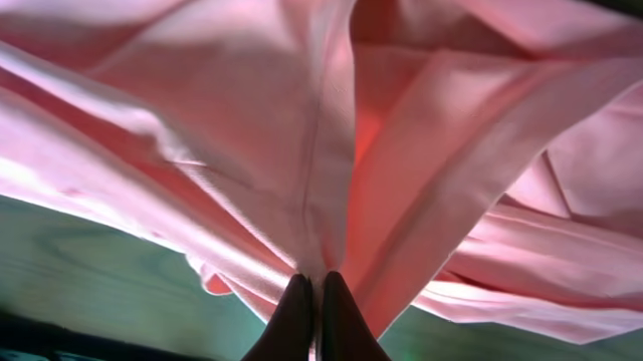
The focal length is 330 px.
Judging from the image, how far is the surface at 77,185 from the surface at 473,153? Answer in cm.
21.6cm
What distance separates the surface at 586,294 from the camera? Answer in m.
0.166m
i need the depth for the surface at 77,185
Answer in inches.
7.6in
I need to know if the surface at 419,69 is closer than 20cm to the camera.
Yep
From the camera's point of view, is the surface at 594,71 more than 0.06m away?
Yep
